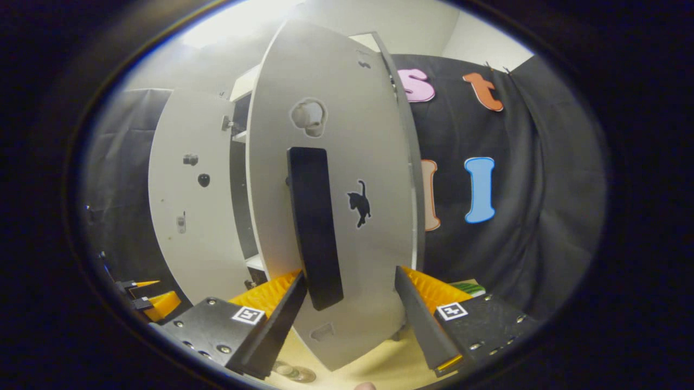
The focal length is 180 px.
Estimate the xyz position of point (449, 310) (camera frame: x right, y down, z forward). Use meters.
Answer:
(0.054, 0.067, 0.061)

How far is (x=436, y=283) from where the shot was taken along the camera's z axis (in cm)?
10.1

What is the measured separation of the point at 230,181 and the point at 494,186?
3.133ft

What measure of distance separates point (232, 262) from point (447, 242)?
2.569 feet

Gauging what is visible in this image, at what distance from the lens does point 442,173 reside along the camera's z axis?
587mm

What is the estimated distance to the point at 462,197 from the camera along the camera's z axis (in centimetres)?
57.0

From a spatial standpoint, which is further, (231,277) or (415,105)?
(415,105)

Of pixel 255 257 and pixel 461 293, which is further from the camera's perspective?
pixel 255 257

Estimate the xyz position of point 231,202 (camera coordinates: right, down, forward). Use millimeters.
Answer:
(-340, 12, 429)

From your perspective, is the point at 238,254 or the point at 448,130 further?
the point at 448,130

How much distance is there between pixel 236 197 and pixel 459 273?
95.0 centimetres

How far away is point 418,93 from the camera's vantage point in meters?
0.547

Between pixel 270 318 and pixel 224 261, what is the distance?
44.4 centimetres

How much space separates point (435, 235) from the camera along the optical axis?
2.047ft

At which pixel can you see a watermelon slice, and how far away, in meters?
(466, 286), 0.425 meters

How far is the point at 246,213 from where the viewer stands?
0.495 metres

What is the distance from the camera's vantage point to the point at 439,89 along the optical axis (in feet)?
1.674

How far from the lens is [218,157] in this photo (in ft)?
1.237
